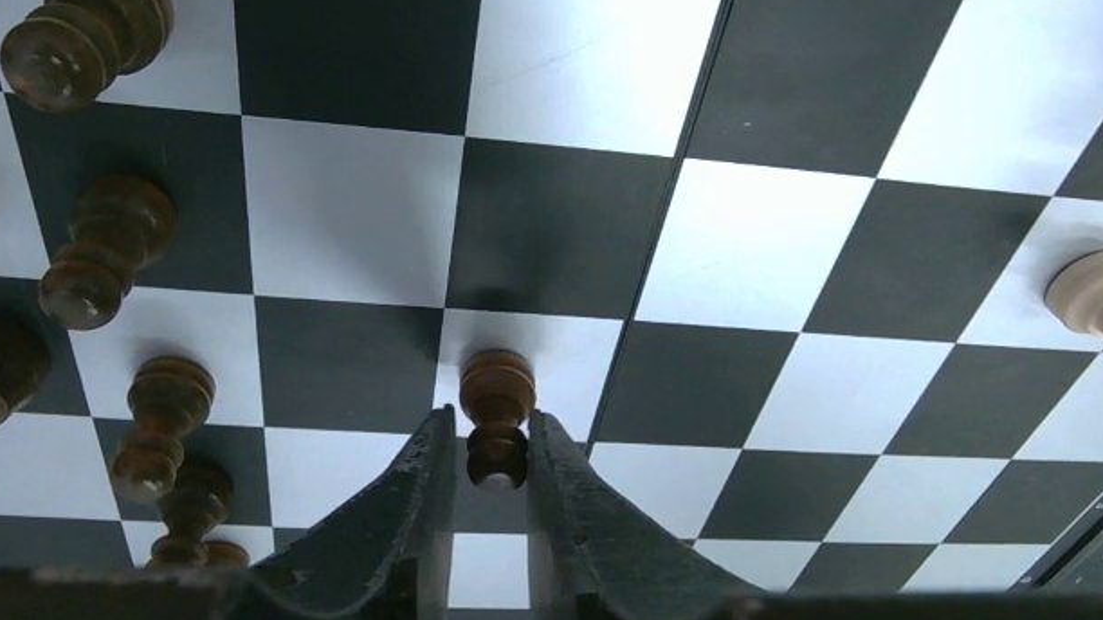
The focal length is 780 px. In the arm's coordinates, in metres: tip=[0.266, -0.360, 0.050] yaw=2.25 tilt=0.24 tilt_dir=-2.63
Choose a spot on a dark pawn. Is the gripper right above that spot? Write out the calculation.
Dark pawn: pixel (94, 35)
Where the gripper would land: (491, 423)
Gap right in the image ≈ -0.050 m
Gap up in the image ≈ 0.075 m
Image right, in the arm's axes = (cos(yaw), sin(yaw)) = (cos(2.25), sin(2.25)) = (-0.628, 0.778)
Image up, in the arm's axes = (-sin(yaw), cos(yaw)) = (-0.778, -0.628)
Move = gap right × image right + gap up × image up = -0.050 × (-0.628, 0.778) + 0.075 × (-0.778, -0.628) = (-0.027, -0.086) m
Target = tip + move = (0.266, -0.360) + (-0.027, -0.086) = (0.239, -0.446) m
Distance to move = √((-0.027)² + (-0.086)²) = 0.090 m
Lined up (within 0.02 m)? 0.090 ≥ 0.02, so no
